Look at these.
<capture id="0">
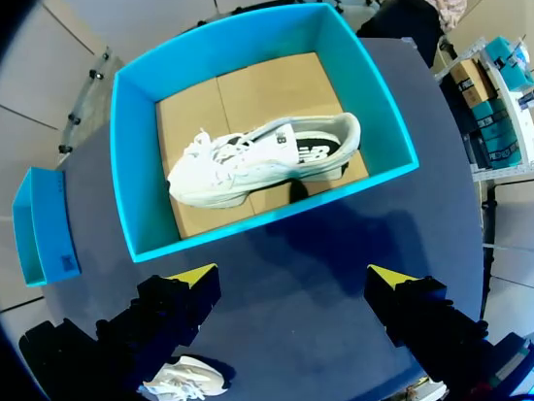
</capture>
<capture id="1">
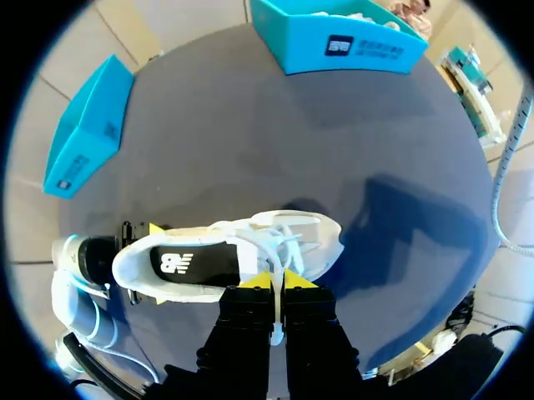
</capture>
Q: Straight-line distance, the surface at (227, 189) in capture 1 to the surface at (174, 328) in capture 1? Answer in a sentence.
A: The Euclidean distance from the surface at (227, 189) in capture 1 to the surface at (174, 328) in capture 1 measures 28.6 centimetres.
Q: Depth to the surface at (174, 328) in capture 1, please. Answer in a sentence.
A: The image puts the surface at (174, 328) in capture 1 at a depth of 22.7 centimetres.
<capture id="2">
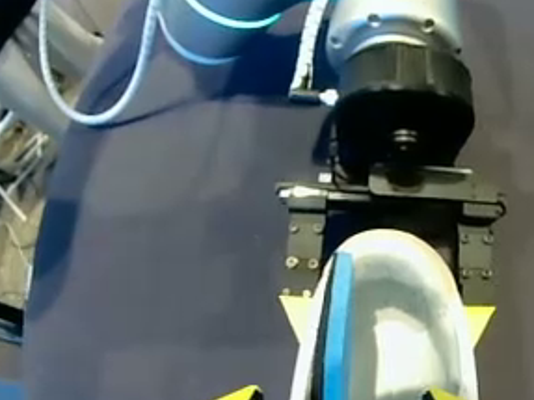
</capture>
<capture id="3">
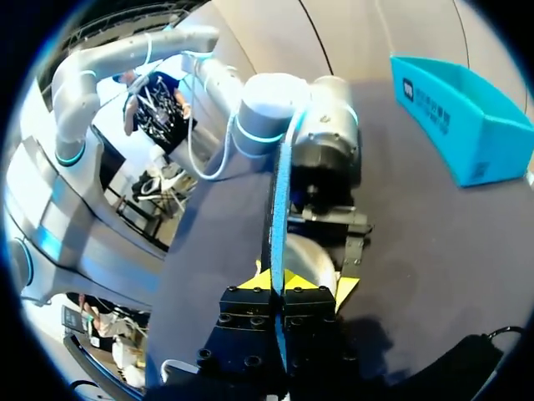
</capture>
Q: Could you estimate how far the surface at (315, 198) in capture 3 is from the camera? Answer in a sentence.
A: The image puts the surface at (315, 198) in capture 3 at a depth of 18.9 centimetres.
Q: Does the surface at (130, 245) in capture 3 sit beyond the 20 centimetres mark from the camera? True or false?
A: True
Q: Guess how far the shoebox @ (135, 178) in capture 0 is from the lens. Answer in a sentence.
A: The distance between the lens and the shoebox @ (135, 178) in capture 0 is 25.7 centimetres.
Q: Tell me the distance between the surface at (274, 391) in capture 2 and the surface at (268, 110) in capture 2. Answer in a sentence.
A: The 3D distance between the surface at (274, 391) in capture 2 and the surface at (268, 110) in capture 2 comes to 24.0 centimetres.
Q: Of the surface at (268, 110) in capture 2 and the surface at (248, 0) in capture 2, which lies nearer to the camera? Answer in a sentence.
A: Depth-wise, of the surface at (268, 110) in capture 2 and the surface at (248, 0) in capture 2, the nearer is the surface at (248, 0) in capture 2.
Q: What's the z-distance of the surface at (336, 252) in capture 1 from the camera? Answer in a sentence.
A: The distance between the lens and the surface at (336, 252) in capture 1 is 18.4 centimetres.
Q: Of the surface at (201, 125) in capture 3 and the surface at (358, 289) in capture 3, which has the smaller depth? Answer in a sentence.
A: Between the surface at (201, 125) in capture 3 and the surface at (358, 289) in capture 3, the lens is nearest to the surface at (358, 289) in capture 3.
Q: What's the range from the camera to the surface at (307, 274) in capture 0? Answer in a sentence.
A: The surface at (307, 274) in capture 0 has a depth from the camera of 33.5 centimetres.
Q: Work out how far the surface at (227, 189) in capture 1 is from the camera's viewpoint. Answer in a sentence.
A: The depth at the surface at (227, 189) in capture 1 is 25.4 centimetres.
